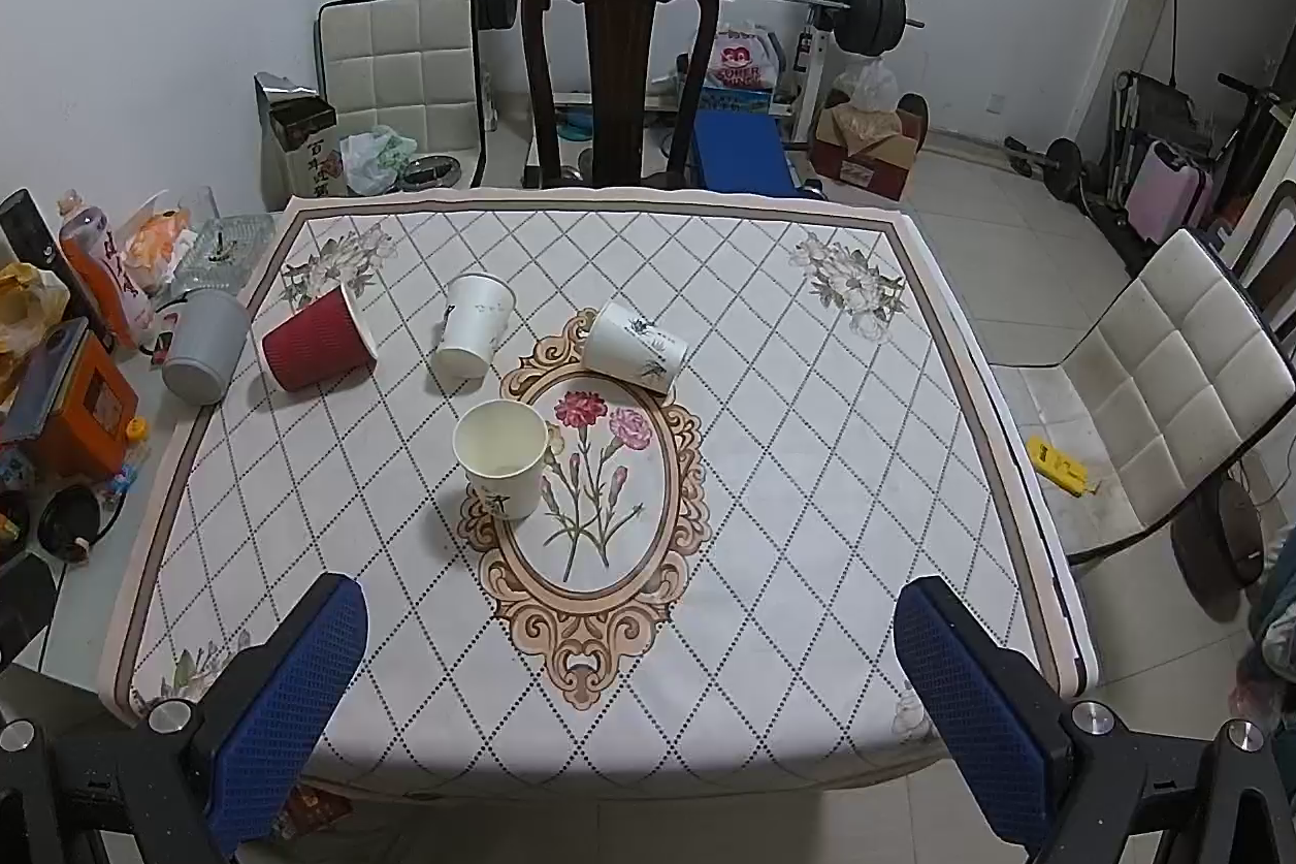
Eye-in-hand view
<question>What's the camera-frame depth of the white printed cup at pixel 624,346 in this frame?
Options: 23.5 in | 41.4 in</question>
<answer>23.5 in</answer>
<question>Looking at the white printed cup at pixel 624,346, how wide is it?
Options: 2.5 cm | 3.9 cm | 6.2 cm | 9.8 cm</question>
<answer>6.2 cm</answer>
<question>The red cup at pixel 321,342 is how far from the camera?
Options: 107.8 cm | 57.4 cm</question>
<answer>57.4 cm</answer>
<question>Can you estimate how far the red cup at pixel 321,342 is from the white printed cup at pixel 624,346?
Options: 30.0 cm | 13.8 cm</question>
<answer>30.0 cm</answer>
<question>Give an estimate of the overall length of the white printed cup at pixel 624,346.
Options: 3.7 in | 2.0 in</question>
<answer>3.7 in</answer>
